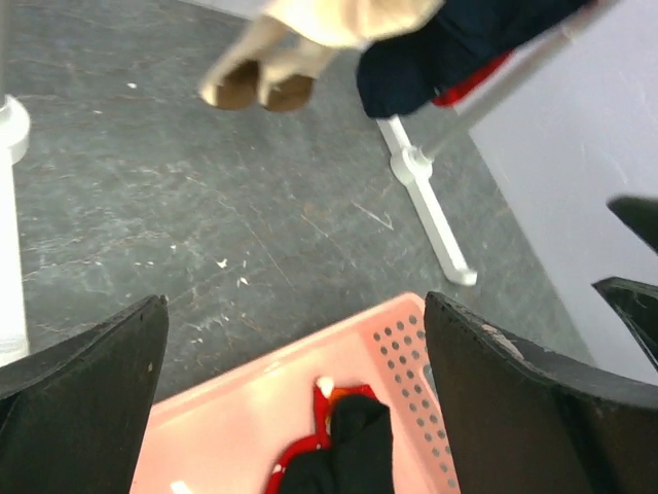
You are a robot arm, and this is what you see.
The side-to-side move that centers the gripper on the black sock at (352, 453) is 4.4 centimetres to the right.
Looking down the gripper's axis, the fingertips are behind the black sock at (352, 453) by 2.0 centimetres.
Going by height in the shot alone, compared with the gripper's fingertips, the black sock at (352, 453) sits lower.
